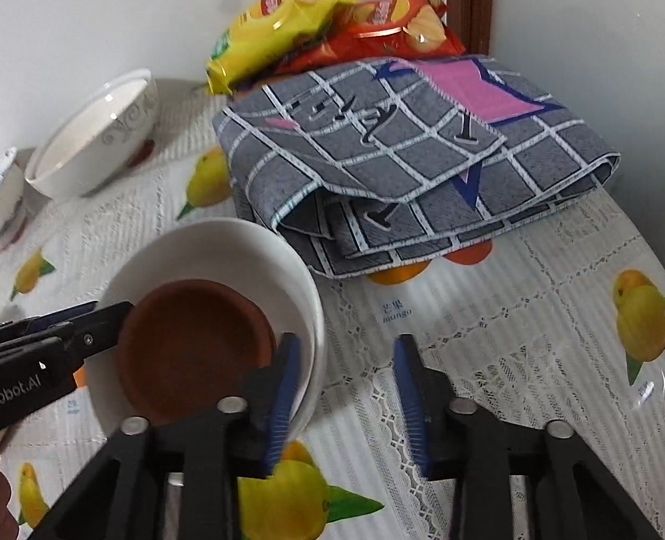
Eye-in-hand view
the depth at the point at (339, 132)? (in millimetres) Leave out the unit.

218

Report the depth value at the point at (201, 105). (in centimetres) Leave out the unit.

34.3

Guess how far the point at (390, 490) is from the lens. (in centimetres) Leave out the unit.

13.3

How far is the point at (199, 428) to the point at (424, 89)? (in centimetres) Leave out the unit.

25.3

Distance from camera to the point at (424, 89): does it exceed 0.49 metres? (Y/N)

N

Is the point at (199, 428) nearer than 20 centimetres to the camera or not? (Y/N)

Y

